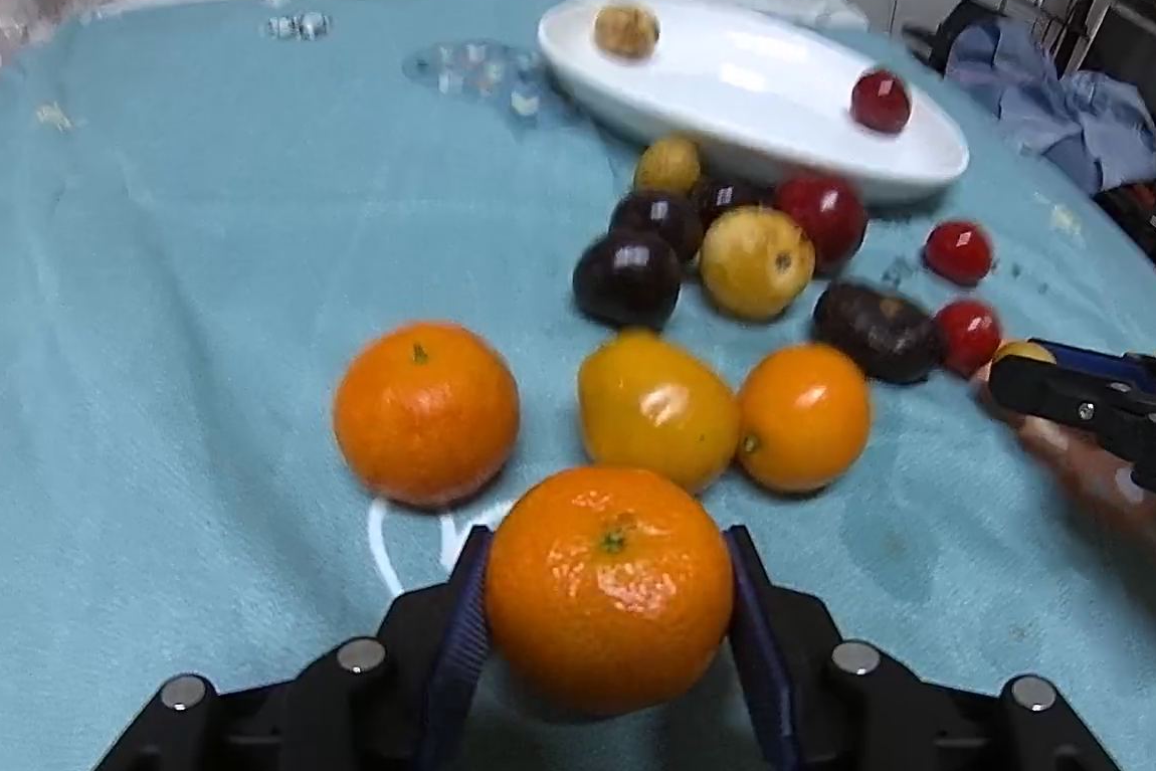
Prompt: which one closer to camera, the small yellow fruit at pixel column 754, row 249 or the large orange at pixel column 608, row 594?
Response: That would be the large orange.

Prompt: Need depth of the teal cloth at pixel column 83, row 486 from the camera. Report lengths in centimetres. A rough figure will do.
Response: Depth: 12 cm.

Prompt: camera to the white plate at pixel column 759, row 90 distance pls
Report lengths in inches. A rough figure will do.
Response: Roughly 14 in.

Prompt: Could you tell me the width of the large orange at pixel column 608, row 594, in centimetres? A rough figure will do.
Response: Looks like 4 cm.

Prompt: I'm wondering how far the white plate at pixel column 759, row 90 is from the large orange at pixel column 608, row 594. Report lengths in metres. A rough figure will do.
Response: About 0.36 m, straight-line.

